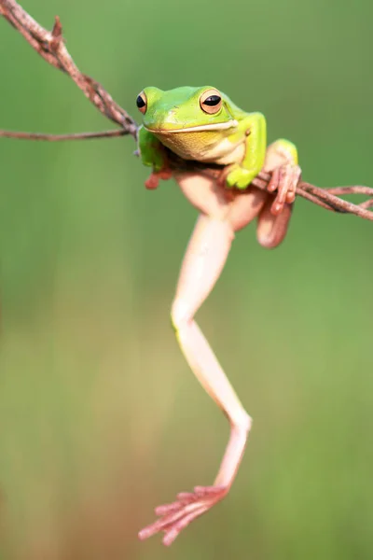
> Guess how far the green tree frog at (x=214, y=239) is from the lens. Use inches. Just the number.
14.4
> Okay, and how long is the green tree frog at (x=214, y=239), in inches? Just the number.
5.7
